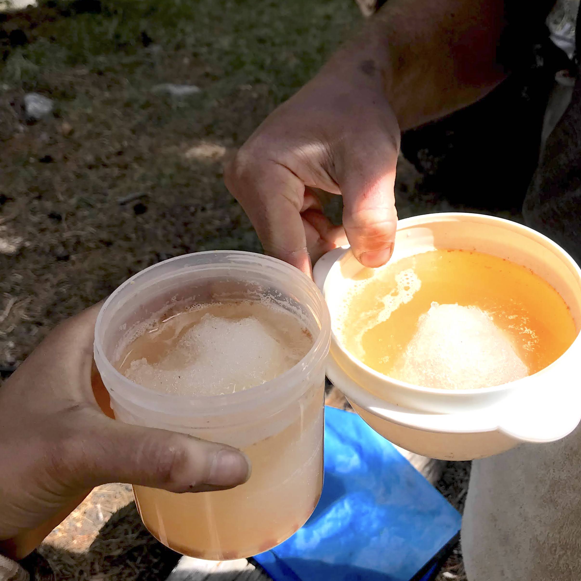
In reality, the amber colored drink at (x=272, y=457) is 8.3 cm wide.
